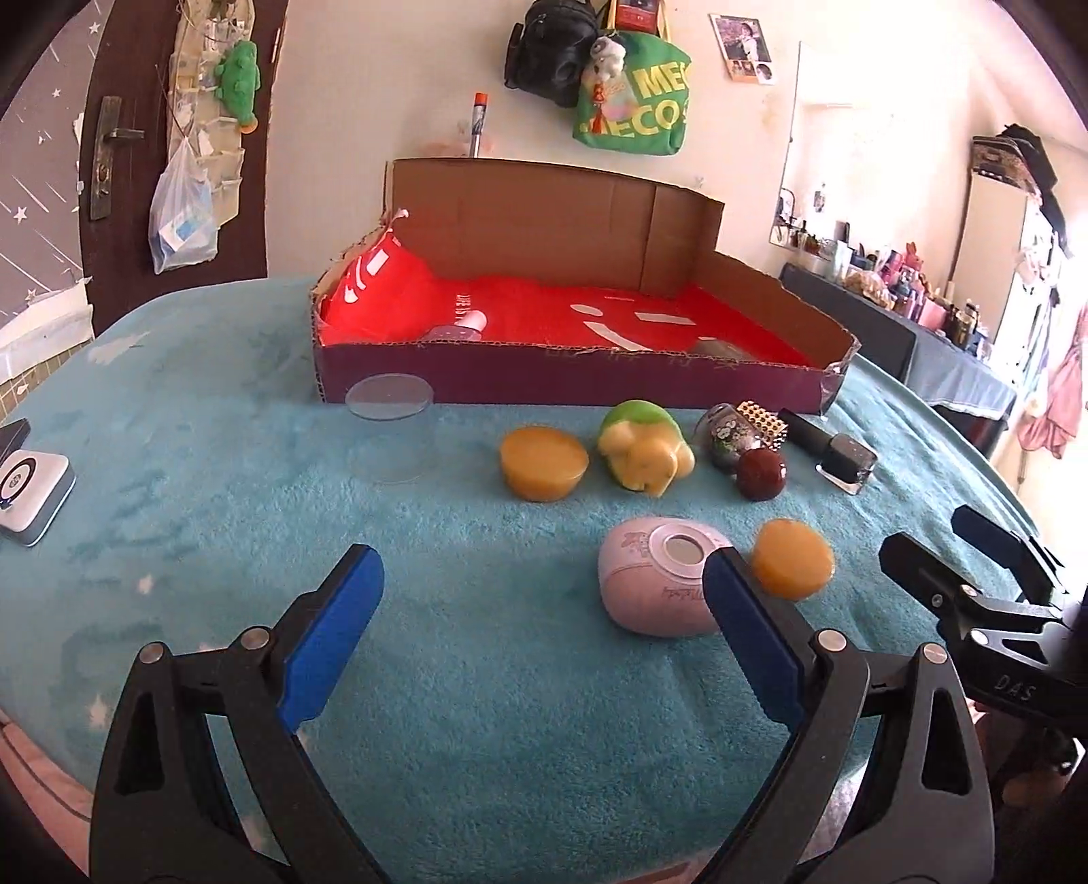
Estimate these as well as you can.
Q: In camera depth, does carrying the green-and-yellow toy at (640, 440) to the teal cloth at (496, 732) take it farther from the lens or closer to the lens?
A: closer
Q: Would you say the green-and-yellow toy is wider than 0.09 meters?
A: nope
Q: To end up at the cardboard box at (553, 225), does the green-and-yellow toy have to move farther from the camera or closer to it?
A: farther
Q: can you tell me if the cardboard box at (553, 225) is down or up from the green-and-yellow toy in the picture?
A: up
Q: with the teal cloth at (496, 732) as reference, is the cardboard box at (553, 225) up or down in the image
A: up
